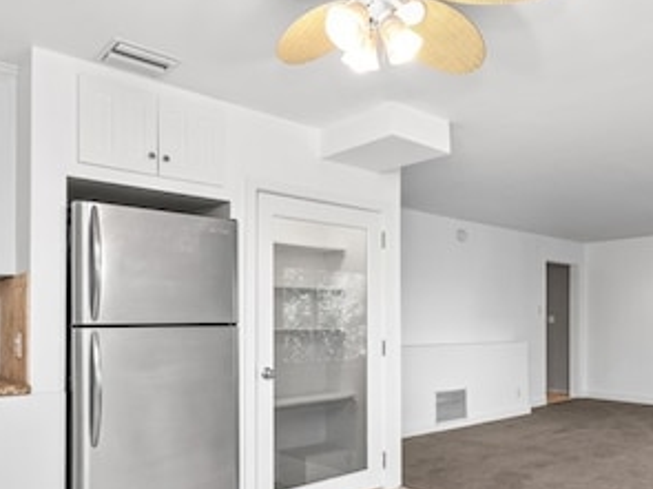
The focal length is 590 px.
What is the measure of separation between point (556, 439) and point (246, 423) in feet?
10.8

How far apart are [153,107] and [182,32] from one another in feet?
2.00

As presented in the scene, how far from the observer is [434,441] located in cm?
530

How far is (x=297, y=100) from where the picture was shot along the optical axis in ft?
10.7

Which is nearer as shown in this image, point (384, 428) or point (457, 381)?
point (384, 428)

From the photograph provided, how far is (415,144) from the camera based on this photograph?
331 cm

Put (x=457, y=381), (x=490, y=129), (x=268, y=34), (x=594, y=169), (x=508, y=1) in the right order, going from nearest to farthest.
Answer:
(x=508, y=1), (x=268, y=34), (x=490, y=129), (x=594, y=169), (x=457, y=381)

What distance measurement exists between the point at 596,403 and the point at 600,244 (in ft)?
7.31

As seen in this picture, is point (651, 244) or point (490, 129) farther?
point (651, 244)

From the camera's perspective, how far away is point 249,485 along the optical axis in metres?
3.16

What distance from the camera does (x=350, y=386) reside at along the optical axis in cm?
369

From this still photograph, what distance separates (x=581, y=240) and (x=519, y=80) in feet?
17.9

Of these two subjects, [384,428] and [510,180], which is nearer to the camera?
[384,428]

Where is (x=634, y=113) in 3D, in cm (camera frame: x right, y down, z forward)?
(171, -73, 310)

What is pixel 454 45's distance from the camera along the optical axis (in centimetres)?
197

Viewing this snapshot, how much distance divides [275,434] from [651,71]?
269cm

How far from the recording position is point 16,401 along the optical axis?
2.72 m

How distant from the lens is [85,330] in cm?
280

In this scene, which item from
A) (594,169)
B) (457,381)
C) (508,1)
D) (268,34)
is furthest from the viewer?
(457,381)

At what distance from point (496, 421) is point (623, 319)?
2599 mm

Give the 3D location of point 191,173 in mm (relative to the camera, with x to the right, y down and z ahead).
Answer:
(-631, -332, 3237)

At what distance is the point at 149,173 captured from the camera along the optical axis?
3.13 meters

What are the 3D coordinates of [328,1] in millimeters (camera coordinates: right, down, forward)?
(39, -857, 2283)
